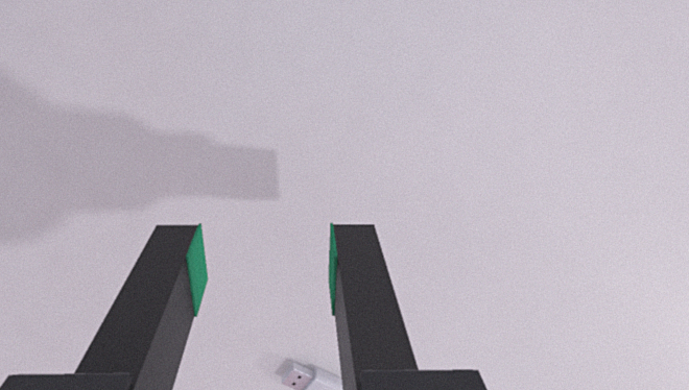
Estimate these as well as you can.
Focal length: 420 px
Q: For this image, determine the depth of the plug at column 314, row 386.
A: 22.1 cm
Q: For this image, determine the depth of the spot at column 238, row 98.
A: 16.5 cm
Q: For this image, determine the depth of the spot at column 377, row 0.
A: 15.8 cm
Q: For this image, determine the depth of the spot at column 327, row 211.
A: 19.1 cm
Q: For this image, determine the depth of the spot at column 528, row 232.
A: 21.0 cm
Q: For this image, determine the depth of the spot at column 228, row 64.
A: 15.9 cm
